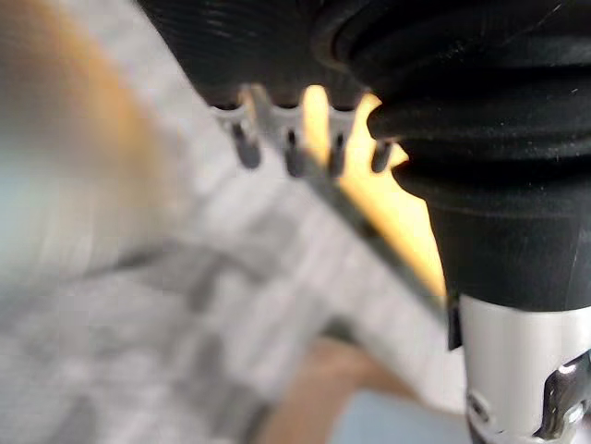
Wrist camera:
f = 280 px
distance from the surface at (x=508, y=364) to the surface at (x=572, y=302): 2.4 in
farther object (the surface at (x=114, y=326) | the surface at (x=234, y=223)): The surface at (x=234, y=223)
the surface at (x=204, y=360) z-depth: 20.5 in
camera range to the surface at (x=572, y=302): 2.9 in
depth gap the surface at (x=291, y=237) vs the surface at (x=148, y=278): 7.2 in
